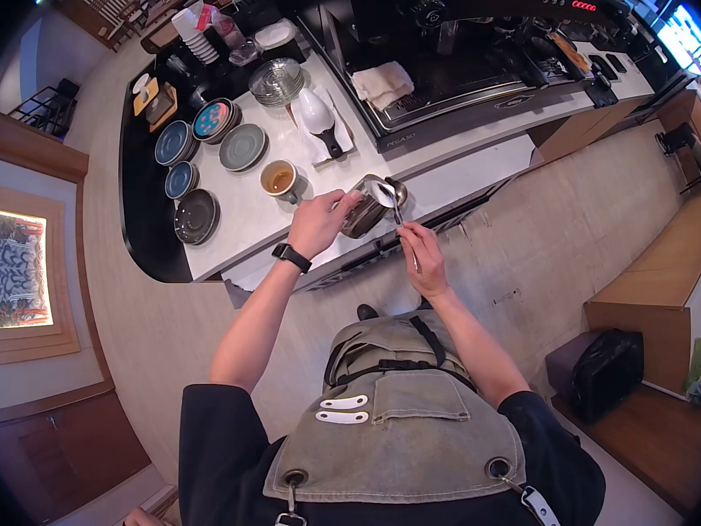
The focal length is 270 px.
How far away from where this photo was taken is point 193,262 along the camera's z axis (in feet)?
2.115

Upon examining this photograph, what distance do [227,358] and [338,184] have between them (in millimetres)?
433

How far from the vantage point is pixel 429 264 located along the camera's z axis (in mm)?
457

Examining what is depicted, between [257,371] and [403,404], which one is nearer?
[403,404]

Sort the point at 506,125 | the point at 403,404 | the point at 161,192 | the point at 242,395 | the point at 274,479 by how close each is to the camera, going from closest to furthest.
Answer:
the point at 274,479, the point at 403,404, the point at 242,395, the point at 506,125, the point at 161,192

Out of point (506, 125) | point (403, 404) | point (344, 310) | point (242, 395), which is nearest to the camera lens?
point (403, 404)

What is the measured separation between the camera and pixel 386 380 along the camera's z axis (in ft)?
1.199

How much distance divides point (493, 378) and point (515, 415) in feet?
0.469

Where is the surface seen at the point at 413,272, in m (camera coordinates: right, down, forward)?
(0.111, 0.017, 0.470)

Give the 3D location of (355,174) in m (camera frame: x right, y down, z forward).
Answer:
(0.011, -0.202, 0.593)

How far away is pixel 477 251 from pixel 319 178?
110.2 cm

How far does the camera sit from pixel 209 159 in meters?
0.645

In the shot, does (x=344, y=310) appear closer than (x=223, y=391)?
No

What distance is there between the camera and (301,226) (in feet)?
1.319

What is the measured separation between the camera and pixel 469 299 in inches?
53.90

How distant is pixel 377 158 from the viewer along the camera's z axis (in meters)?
0.587

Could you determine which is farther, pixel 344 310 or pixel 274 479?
pixel 344 310

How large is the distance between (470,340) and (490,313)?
42.53 inches

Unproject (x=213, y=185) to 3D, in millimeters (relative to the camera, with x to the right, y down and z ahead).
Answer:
(-374, -212, 647)

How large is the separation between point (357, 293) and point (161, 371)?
1698mm

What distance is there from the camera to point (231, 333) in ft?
1.138

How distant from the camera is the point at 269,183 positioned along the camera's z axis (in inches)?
23.50

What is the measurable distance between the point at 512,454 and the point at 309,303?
4.577 feet
